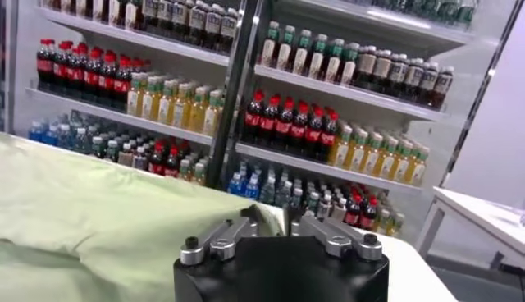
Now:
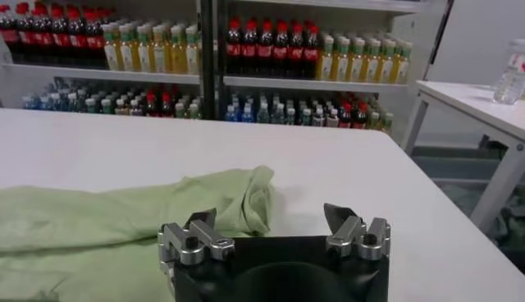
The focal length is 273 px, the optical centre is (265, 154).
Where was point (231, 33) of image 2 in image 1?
[253, 104]
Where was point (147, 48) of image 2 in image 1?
[169, 101]
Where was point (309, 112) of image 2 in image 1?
[317, 196]
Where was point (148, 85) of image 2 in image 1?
[159, 136]
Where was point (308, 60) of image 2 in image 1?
[323, 144]
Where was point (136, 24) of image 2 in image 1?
[165, 78]
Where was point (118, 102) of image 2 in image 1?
[125, 145]
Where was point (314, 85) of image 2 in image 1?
[325, 170]
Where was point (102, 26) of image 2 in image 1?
[132, 74]
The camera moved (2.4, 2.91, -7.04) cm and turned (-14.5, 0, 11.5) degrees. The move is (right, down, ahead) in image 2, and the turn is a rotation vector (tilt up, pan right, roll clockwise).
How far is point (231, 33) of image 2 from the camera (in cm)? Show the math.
In image 1: (253, 104)
Lens distortion: small
Without the rotation = (253, 104) rotated by (14.5, 0, -11.5) degrees = (234, 32)
Shift in x = 234 - 231 = 3 px, too small to triangulate
Depth: about 119.4 cm
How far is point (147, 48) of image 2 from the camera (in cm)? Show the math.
In image 1: (169, 101)
Lens distortion: small
Without the rotation = (169, 101) rotated by (14.5, 0, -11.5) degrees = (145, 47)
Shift in x = 145 - 147 = -2 px, too small to triangulate
Depth: about 121.0 cm
